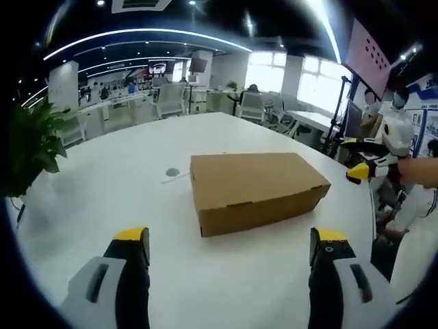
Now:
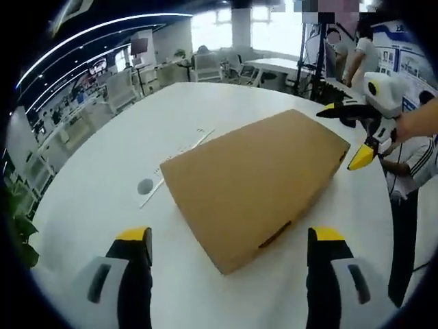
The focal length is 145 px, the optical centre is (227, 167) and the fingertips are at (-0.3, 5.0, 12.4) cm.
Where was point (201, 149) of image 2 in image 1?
[221, 156]
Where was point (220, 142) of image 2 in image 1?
[234, 156]
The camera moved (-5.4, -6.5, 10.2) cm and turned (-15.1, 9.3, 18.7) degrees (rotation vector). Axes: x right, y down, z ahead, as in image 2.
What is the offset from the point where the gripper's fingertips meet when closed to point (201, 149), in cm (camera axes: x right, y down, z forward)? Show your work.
Same point in image 1: (221, 156)
Lens distortion: small
Without the rotation = (221, 156) rotated by (15.1, -9.3, -18.7) degrees = (186, 123)
Parallax in y = 123 - 149 = -26 px
Pixels from centre = 123 - 167 = -44 px
Depth = (focal length · move down - pixels from centre · move ahead) / parallax = (145 · (-6.5) - (-44) · 10.2) / (-26) = (-942.5 - (-448.8)) / (-26) = -493.7 / (-26) = 19.0 cm
Right of the camera = (x - centre x) · depth / focal length = (201 - 227) · 19.0 / 145 = -3.4 cm
Down from the camera = (y - centre y) · depth / focal length = (149 - 167) · 19.0 / 145 = -2.4 cm
Offset = (right, down, depth) - fingertips = (-3.4, -2.4, 19.0) - (-0.3, 5.0, 12.4) = (-3.1, -7.4, 6.6) cm
Would the fingertips close on that exact spot? no
